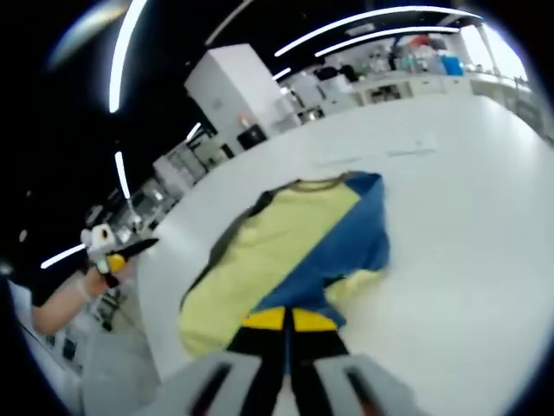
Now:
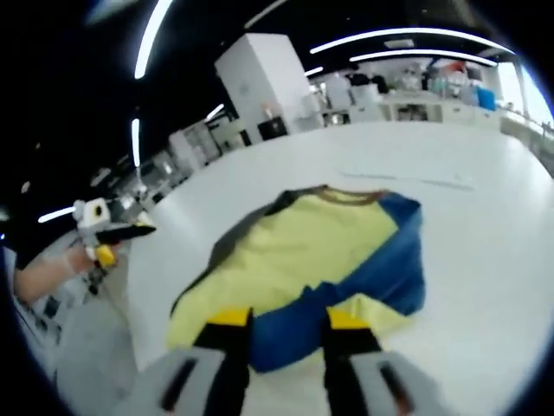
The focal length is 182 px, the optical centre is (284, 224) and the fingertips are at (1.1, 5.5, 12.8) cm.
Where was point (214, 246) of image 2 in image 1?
[210, 252]
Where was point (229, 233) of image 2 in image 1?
[221, 238]
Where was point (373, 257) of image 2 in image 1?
[335, 229]
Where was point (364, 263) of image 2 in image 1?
[328, 234]
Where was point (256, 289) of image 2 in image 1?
[248, 275]
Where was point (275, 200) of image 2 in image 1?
[256, 202]
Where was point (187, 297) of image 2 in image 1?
[192, 294]
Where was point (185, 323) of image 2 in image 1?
[193, 315]
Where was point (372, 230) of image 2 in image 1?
[339, 207]
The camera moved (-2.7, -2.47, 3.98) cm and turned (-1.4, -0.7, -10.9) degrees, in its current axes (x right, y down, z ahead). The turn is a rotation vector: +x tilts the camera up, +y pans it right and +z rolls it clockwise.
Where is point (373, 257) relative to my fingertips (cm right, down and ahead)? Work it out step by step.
In image 1: (335, 229)
Lens distortion: too large to triangulate
Estimated depth ~ 17.1 cm
Right of the camera ~ 9.2 cm
Down from the camera ~ 3.5 cm
Offset = (right, down, depth) - fingertips = (9.2, 3.5, 17.1) - (1.1, 5.5, 12.8) = (8.1, -2.0, 4.3) cm
Between the fingers? no
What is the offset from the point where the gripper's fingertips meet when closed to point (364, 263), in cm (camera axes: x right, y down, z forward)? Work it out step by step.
In image 1: (328, 234)
Lens distortion: too large to triangulate
Estimated depth ~ 17.3 cm
Right of the camera ~ 8.3 cm
Down from the camera ~ 4.0 cm
Offset = (right, down, depth) - fingertips = (8.3, 4.0, 17.3) - (1.1, 5.5, 12.8) = (7.2, -1.5, 4.5) cm
Between the fingers? no
